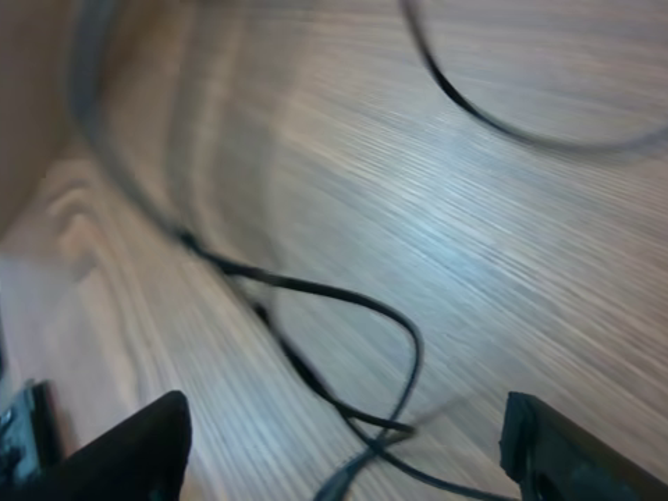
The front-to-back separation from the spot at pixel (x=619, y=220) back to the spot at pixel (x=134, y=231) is 28.5 centimetres.
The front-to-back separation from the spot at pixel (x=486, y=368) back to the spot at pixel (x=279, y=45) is 24.6 centimetres.
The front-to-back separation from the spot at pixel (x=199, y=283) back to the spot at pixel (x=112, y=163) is 21.0 centimetres.
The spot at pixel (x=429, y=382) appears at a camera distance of 24.5 centimetres.
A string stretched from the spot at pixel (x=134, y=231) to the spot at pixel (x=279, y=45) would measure 25.5 centimetres.
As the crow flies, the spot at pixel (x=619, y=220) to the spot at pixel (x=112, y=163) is 59.6 centimetres.
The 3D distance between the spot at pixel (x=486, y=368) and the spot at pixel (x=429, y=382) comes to 3.2 centimetres.
